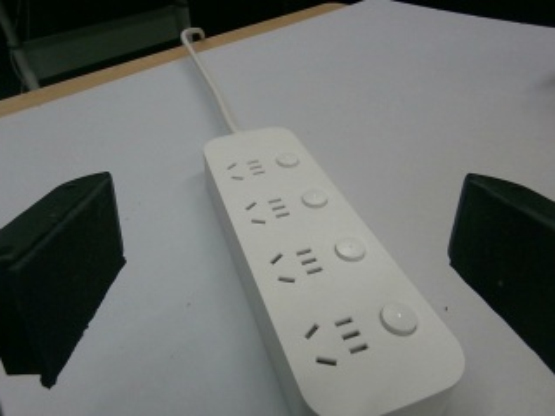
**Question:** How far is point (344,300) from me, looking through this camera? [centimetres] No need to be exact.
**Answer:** About 17 centimetres.

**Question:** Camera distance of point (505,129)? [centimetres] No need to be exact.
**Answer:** Point (505,129) sits about 34 centimetres away.

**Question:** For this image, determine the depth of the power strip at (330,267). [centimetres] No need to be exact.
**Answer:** Somewhere near 18 centimetres.

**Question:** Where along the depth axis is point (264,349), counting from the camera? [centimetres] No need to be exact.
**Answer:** Somewhere near 18 centimetres.

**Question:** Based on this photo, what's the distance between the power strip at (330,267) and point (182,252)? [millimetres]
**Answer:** It comes to 98 millimetres.

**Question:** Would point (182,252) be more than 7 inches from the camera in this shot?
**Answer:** yep

